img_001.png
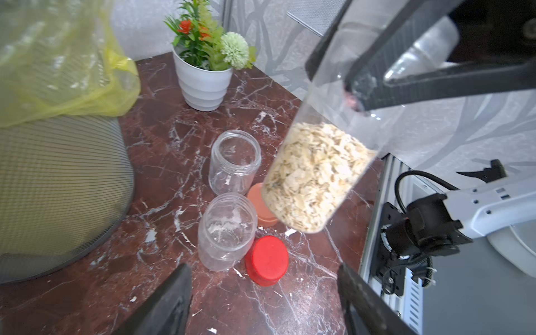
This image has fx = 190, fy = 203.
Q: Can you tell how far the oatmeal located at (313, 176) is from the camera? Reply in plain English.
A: The depth is 110 mm.
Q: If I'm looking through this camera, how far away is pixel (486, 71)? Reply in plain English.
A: The depth is 74 mm.
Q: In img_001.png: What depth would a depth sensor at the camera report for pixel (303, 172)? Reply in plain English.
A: About 111 mm.
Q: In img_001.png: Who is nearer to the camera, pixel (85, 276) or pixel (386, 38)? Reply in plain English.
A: The closer one is pixel (386, 38).
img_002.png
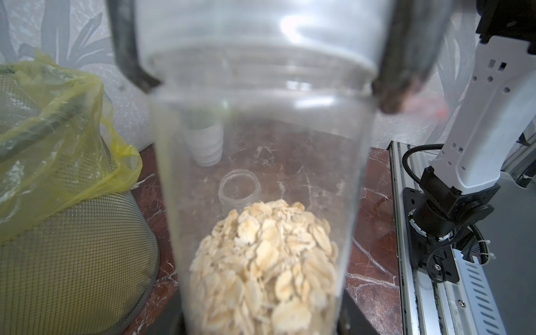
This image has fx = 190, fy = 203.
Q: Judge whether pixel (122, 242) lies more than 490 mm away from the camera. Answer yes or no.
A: No
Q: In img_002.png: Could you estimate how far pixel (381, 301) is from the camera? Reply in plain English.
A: It's 310 mm away.
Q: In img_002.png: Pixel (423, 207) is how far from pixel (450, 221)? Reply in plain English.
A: Somewhere around 44 mm.
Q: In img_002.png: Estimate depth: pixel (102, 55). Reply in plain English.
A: 464 mm.
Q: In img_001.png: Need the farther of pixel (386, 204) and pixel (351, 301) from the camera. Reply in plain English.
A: Pixel (386, 204) sits farther back.
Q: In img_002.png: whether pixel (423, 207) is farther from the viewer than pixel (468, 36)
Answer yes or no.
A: No
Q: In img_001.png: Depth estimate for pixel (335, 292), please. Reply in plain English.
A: 340 mm from the camera.
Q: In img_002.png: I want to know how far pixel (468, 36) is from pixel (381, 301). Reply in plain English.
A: I'd say 577 mm.
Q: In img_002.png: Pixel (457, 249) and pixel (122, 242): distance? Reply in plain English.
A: 583 mm
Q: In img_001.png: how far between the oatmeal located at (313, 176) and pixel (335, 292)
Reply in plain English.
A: That's roughly 325 mm.
